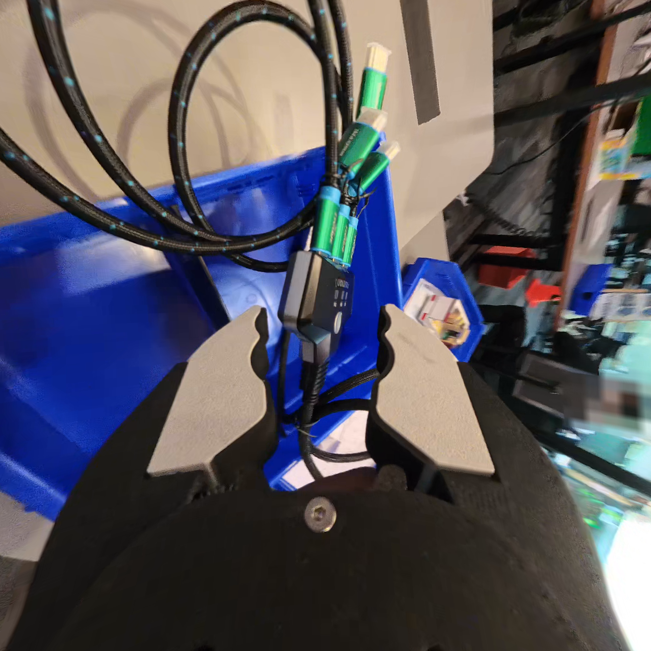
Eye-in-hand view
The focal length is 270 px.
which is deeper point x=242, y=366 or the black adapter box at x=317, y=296 the black adapter box at x=317, y=296
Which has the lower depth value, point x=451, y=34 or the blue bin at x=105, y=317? the blue bin at x=105, y=317
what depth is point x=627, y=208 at approximately 264 centimetres
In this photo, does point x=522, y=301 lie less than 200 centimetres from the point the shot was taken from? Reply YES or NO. NO
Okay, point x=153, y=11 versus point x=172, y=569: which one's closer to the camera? point x=172, y=569
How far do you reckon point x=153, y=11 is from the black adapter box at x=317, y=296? approximately 22 centimetres
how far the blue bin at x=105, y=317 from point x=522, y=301 approximately 446 centimetres
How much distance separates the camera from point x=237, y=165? approximately 23 centimetres
